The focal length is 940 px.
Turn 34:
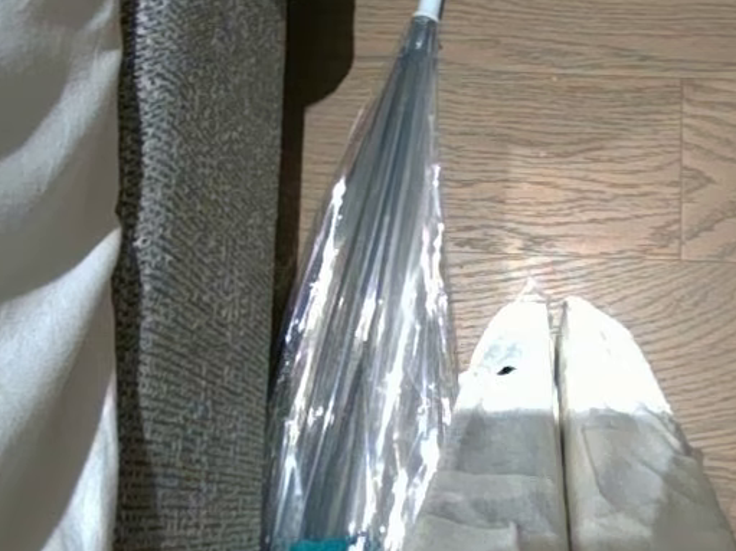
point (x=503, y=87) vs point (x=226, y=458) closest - Point (x=226, y=458)
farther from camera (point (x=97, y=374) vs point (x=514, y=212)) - Point (x=514, y=212)
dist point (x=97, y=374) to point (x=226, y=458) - 0.15 metres
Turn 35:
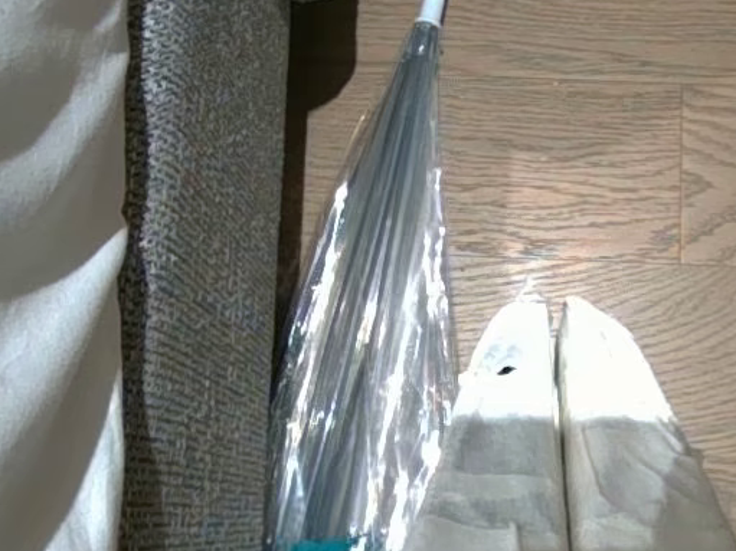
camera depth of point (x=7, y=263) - 0.25 metres
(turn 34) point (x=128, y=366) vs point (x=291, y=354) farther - Point (x=291, y=354)
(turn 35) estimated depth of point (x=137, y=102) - 0.36 metres
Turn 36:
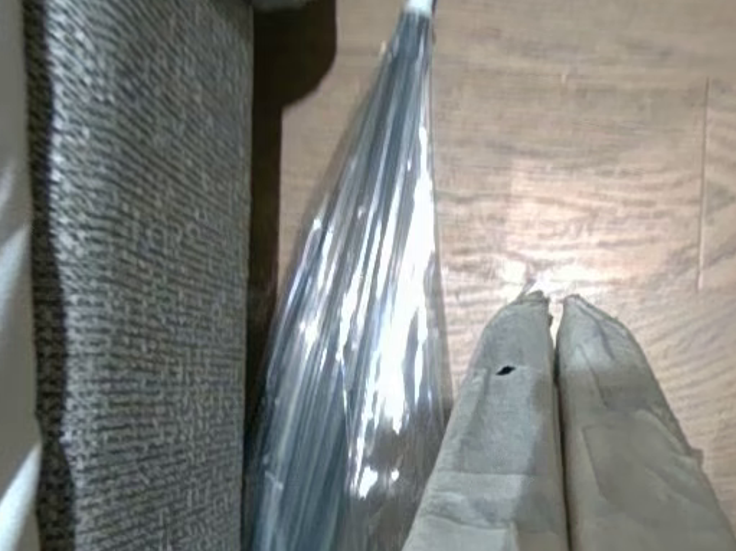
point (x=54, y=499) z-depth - 0.28 metres
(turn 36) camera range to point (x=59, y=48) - 0.29 metres
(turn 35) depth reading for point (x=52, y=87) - 0.28 metres
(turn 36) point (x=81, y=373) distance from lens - 0.29 metres
